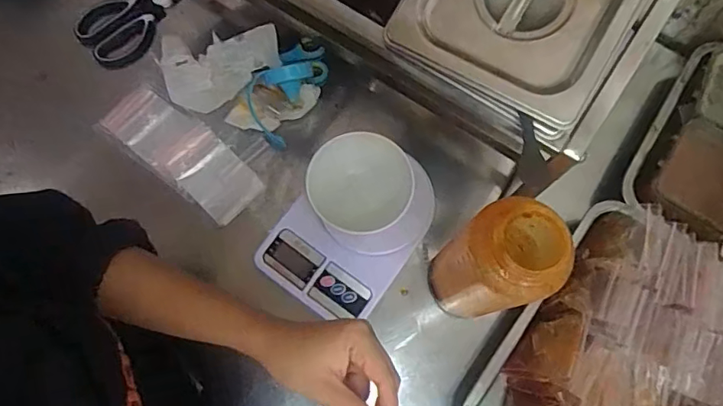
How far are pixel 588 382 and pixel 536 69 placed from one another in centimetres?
30.0

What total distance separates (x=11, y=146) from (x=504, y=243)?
60.2cm

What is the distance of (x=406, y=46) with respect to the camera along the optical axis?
398 millimetres

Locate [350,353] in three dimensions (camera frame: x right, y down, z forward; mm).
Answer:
(-8, 108, 373)

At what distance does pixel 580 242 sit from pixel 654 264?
0.073m

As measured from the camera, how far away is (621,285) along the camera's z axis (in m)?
0.530

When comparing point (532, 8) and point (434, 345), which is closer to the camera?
point (532, 8)

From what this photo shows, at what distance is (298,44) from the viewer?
656 millimetres

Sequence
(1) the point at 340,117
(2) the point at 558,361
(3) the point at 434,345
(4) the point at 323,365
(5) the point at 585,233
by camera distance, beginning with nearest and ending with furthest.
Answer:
(4) the point at 323,365, (2) the point at 558,361, (5) the point at 585,233, (3) the point at 434,345, (1) the point at 340,117

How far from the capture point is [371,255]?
1.837 feet

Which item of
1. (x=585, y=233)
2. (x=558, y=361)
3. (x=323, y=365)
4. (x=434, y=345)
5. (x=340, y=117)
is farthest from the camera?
(x=340, y=117)

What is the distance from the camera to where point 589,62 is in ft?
1.271

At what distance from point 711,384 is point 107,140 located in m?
0.703

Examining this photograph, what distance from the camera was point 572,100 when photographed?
385 millimetres

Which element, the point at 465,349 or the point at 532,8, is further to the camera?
the point at 465,349

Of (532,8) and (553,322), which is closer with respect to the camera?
(532,8)

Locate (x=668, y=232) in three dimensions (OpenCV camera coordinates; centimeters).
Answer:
(31.4, 3.0, 53.6)

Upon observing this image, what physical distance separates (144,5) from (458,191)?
0.473m

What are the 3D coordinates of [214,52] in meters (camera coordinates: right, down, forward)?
(-0.176, -0.181, 0.627)

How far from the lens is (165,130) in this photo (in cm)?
62.9

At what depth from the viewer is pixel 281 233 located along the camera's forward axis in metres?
0.571

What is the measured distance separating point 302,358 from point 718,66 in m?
0.579

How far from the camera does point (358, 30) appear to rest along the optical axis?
417 mm
